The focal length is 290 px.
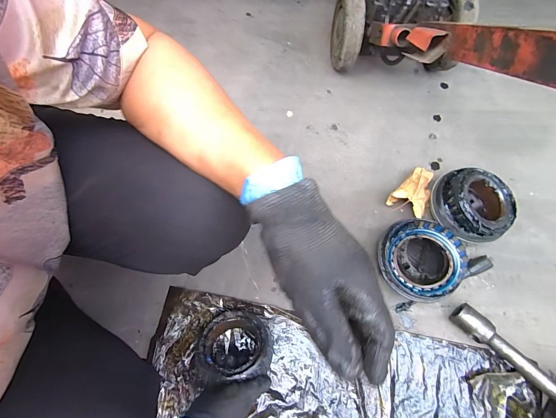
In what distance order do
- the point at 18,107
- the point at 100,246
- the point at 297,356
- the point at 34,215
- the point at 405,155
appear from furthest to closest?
the point at 405,155
the point at 297,356
the point at 100,246
the point at 34,215
the point at 18,107

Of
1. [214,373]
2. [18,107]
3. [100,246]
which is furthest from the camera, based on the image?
[214,373]

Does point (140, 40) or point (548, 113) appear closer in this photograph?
point (140, 40)

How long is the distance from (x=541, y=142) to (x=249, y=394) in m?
0.891

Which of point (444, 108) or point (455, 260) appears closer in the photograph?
point (455, 260)

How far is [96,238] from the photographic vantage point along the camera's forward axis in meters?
0.289

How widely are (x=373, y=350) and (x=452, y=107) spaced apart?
0.754m

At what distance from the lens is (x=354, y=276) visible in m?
0.199

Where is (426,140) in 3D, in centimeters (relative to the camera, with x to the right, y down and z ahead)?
(37.6, -17.1, 72.9)

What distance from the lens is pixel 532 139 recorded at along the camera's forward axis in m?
0.733

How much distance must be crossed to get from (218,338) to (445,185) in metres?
0.562

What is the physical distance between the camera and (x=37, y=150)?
0.224 metres

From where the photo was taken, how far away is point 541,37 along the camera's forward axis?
1.030ft

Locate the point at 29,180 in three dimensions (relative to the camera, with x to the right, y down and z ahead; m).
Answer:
(-0.194, -0.022, 0.226)

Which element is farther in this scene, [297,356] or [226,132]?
[297,356]

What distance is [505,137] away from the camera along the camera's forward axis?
0.728 meters

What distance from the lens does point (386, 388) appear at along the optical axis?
54.3cm

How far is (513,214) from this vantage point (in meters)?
0.593

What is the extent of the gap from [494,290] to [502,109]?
0.469 m

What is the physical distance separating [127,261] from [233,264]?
33.1 cm

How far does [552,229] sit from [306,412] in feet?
2.191

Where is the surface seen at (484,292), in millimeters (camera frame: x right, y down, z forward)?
(437, 177, 610)

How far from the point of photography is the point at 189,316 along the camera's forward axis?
22.87 inches
